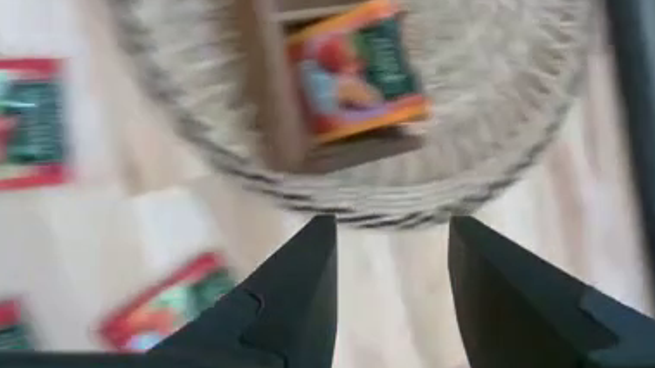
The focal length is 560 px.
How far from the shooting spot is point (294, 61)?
316 mm

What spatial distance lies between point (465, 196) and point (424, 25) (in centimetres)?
12.5

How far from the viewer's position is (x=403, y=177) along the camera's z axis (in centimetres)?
38.0

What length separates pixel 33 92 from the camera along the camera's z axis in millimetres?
285

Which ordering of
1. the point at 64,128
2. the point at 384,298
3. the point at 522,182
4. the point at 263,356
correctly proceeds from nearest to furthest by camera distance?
the point at 263,356 → the point at 64,128 → the point at 384,298 → the point at 522,182

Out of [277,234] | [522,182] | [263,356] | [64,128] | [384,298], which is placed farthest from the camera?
[522,182]

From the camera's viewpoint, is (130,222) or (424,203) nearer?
(130,222)

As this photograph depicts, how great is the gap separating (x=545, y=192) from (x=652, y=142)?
4.77 inches

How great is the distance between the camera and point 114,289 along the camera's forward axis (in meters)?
0.312

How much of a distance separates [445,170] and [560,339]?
1.103 ft

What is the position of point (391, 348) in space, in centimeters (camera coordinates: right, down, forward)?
(4.4, 11.1, 39.2)

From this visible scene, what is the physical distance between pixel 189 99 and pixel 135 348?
0.140 meters

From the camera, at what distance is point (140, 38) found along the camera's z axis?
0.302m

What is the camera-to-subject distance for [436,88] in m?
0.386

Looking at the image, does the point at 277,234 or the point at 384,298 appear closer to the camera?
the point at 277,234

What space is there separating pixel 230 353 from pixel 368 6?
10.08 inches

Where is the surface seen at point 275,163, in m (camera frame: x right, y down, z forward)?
(-0.030, -0.013, 0.331)

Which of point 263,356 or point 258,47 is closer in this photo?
point 263,356

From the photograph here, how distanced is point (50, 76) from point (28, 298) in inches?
4.48

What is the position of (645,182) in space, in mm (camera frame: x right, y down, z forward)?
(279, -2, 484)

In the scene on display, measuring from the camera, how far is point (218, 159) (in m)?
0.326

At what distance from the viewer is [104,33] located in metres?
0.298

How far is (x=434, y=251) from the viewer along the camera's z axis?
1.315 ft
